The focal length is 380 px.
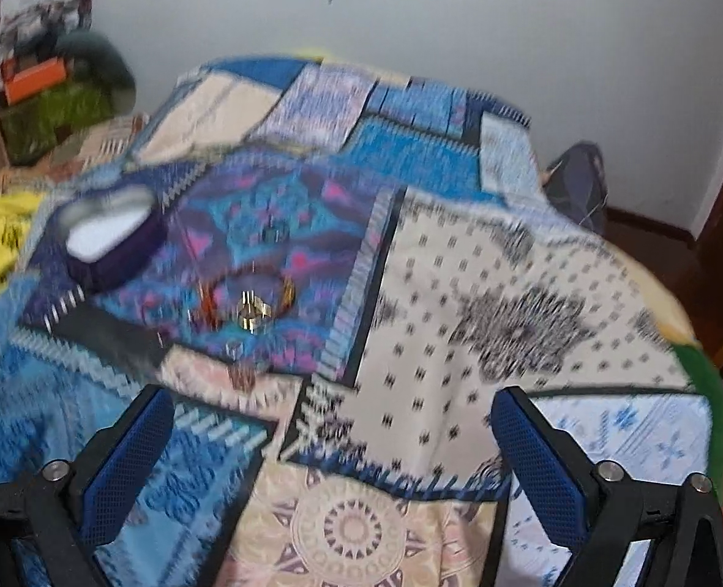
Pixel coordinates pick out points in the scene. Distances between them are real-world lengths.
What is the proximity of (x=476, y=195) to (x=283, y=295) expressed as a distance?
37.0cm

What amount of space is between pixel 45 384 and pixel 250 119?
590 mm

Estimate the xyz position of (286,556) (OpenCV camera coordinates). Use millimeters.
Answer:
(-30, 116, 134)

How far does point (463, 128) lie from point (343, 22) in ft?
3.011

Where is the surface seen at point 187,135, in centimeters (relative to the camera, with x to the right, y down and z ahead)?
(-29.6, -27.3, 56.0)

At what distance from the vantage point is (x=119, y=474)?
0.067 meters

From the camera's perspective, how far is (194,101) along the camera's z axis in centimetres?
60.0

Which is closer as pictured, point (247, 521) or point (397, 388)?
point (247, 521)

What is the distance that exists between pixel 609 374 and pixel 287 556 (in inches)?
7.30

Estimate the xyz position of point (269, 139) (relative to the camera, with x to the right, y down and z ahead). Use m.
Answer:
(-0.146, -0.251, 0.566)

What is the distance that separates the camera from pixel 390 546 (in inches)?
5.91

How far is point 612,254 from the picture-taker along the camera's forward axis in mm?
298

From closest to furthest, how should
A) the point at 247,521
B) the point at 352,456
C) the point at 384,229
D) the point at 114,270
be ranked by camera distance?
1. the point at 247,521
2. the point at 352,456
3. the point at 114,270
4. the point at 384,229

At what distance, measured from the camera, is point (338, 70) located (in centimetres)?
73.2

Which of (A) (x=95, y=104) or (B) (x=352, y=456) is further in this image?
(A) (x=95, y=104)

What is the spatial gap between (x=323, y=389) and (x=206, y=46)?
1.640 meters

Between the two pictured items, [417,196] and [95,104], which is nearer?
[417,196]

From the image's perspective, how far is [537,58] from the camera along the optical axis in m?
1.160

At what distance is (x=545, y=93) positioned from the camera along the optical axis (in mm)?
1254

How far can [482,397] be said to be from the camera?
19.2 centimetres

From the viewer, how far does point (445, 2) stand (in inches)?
42.21

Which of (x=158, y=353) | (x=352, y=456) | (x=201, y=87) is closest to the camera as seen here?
(x=352, y=456)

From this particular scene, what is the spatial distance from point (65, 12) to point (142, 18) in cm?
38.8
